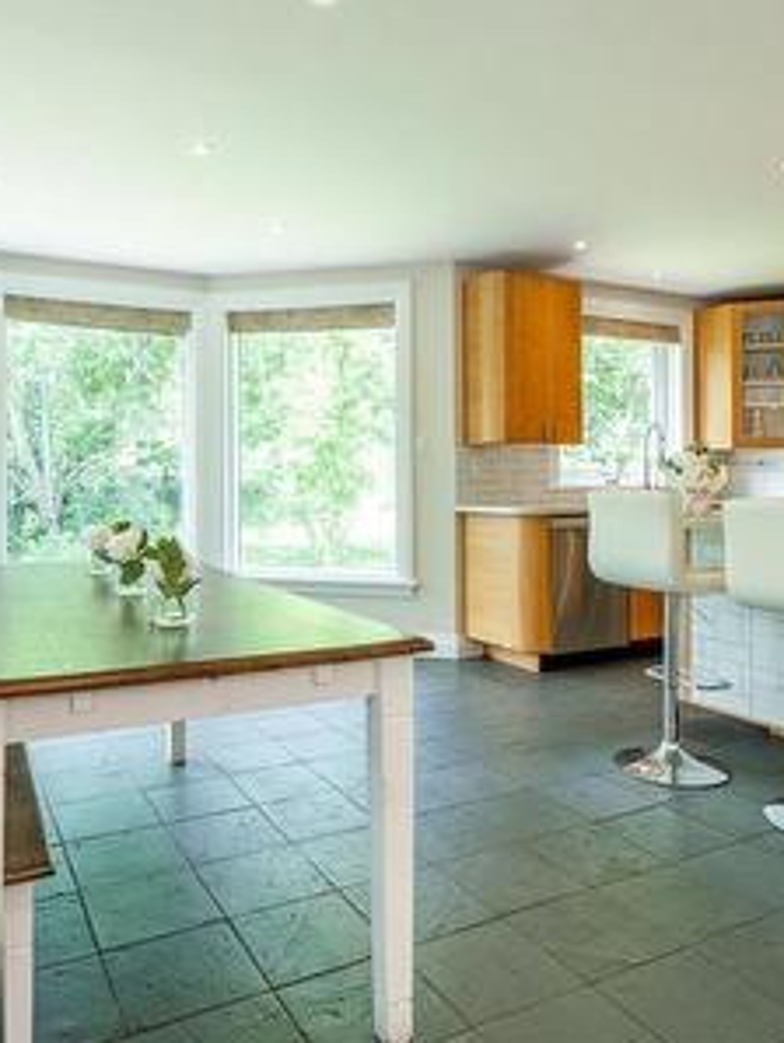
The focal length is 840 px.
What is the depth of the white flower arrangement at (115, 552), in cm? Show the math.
Opposite edges: (122, 519), (122, 593)
Real span ≈ 20.4 cm
Apparent span = 593 − 519 = 74 px
Depth = focal length × real span ÷ apparent span = 840 × 20.4 ÷ 74 = 231.6 cm
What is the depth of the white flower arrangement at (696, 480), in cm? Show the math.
Opposite edges: (695, 444), (695, 516)
Real span ≈ 28.9 cm
Apparent span = 516 − 444 = 72 px
Depth = focal length × real span ÷ apparent span = 840 × 28.9 ÷ 72 = 337.2 cm
